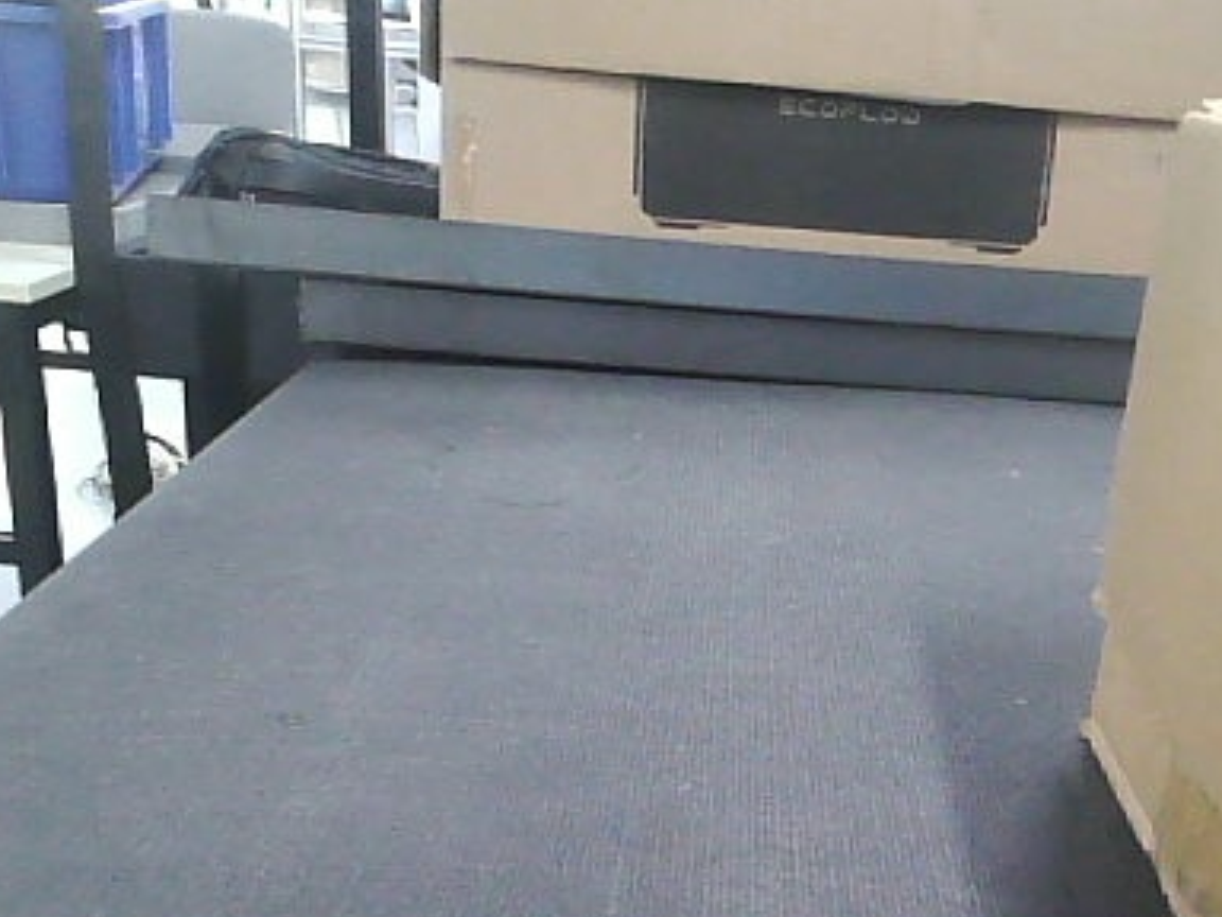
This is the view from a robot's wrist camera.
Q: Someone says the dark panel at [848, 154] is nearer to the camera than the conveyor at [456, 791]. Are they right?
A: No.
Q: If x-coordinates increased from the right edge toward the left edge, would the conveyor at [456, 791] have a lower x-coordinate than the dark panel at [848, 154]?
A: No.
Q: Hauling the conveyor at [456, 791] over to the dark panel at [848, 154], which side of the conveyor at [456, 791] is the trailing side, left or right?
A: Left.
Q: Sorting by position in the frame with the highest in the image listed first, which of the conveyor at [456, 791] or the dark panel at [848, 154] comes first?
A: The dark panel.
